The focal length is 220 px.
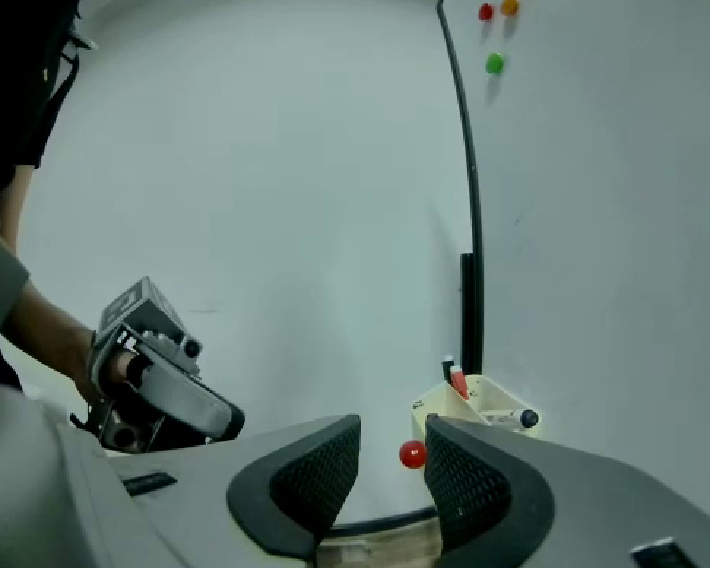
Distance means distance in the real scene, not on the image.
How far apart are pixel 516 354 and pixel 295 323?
0.555m

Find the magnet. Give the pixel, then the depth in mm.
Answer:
(409, 453), 177 mm

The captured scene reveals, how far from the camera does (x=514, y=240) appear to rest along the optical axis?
0.181 meters

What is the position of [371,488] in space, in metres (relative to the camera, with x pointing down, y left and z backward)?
(0.732, -0.030, -0.606)

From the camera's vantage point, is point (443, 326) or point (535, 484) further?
point (443, 326)

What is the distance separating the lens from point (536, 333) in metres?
0.150

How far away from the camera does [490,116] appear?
19.6cm

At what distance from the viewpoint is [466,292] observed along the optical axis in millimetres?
264

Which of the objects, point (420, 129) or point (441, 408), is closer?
point (441, 408)

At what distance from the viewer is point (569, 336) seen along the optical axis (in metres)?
0.114

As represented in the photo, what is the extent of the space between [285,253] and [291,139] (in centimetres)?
36.5

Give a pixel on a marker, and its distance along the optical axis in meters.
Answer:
[509,415], 0.142 meters

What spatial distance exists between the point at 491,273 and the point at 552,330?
0.105 meters

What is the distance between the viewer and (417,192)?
2.111 ft

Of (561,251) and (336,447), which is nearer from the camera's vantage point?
(336,447)

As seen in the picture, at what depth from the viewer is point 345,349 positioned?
62.3cm

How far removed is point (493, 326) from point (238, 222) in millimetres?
686

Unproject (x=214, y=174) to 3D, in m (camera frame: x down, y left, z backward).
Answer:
(-0.347, 0.452, -0.631)

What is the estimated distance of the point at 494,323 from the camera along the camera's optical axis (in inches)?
8.58
